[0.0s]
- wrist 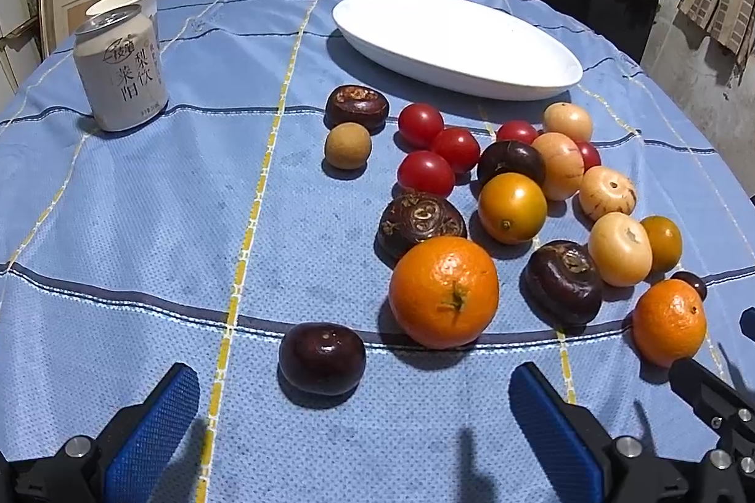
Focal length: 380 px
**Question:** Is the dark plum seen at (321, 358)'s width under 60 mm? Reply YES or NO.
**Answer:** YES

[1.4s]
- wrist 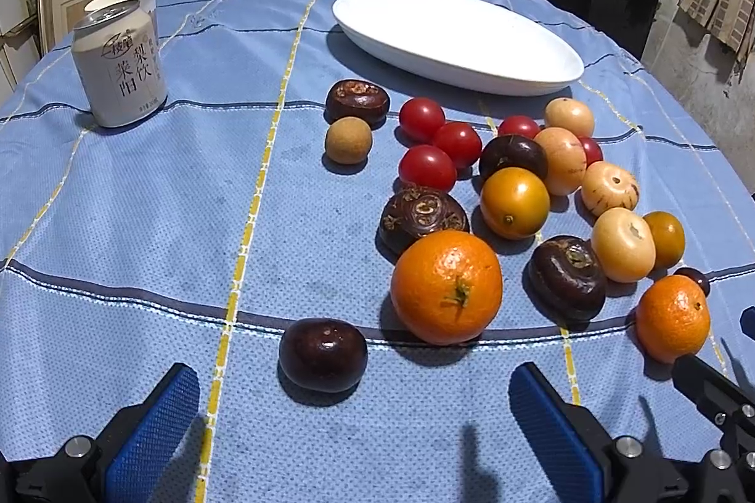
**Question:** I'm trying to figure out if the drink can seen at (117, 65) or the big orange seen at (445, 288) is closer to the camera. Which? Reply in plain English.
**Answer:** The big orange is closer.

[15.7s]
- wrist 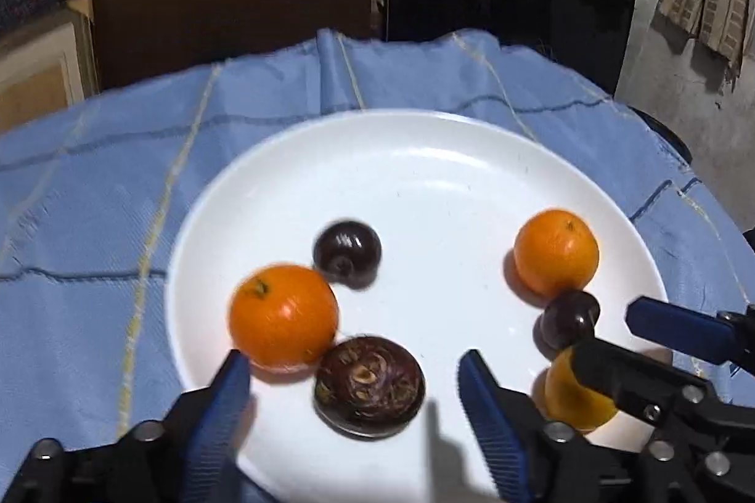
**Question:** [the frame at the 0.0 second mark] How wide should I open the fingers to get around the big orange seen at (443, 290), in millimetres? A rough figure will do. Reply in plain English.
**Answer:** Approximately 44 mm.

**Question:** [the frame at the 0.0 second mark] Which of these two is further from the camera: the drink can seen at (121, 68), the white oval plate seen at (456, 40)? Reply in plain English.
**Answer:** The white oval plate is the more distant one.

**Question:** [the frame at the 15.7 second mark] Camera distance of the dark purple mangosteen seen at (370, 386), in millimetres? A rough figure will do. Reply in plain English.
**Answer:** The dark purple mangosteen seen at (370, 386) sits about 134 mm away.

